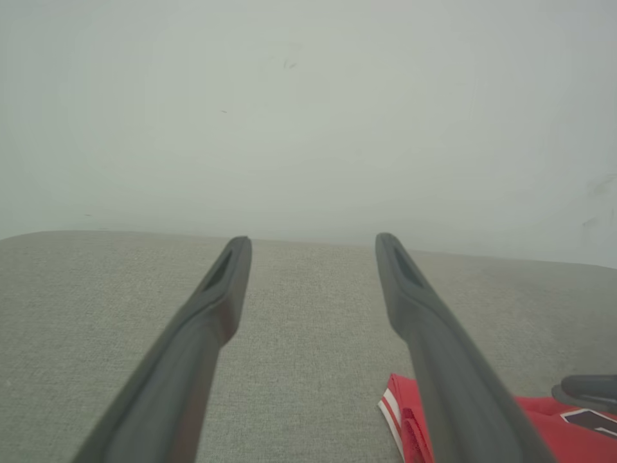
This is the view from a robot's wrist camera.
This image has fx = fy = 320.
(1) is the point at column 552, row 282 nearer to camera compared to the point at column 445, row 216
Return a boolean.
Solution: true
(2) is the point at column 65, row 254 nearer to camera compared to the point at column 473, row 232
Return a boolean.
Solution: true
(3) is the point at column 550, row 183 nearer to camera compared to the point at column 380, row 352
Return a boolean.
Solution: false
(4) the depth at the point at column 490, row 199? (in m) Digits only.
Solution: 0.671
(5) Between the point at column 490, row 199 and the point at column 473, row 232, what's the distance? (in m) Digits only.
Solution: 0.085
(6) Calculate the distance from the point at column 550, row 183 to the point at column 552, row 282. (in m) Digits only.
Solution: 0.313
